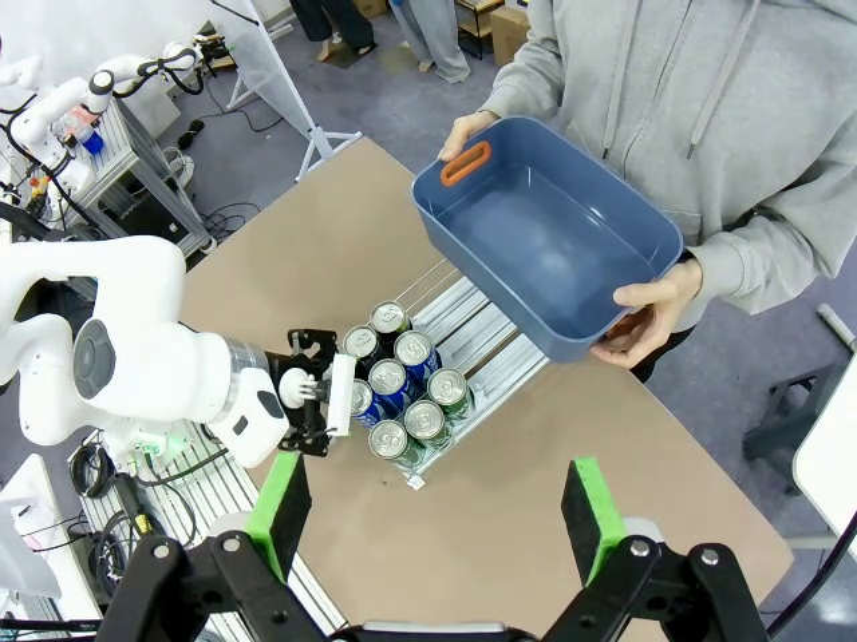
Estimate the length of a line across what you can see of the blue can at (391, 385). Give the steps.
True size ≈ 4.7 cm
Edges: (378, 395), (406, 375)
Apparent size = √((406 - 378)² + (395 - 375)²) = 34 px
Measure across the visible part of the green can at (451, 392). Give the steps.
True size ≈ 4.7 cm
Edges: (438, 404), (466, 381)
Apparent size = √((466 - 438)² + (404 - 381)²) = 36 px
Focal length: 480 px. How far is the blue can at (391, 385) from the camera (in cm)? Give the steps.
Depth = focal length · true size / apparent size = 480 · 4.7 / 34 = 66.4 cm
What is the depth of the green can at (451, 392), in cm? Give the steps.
Depth = focal length · true size / apparent size = 480 · 4.7 / 36 = 62.7 cm
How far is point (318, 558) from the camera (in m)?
0.704
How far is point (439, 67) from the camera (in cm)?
223.5
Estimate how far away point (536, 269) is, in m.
0.581
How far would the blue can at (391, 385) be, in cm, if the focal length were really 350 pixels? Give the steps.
Depth = focal length · true size / apparent size = 350 · 4.7 / 34 = 48.4 cm
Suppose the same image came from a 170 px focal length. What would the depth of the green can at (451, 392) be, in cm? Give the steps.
Depth = focal length · true size / apparent size = 170 · 4.7 / 36 = 22.2 cm
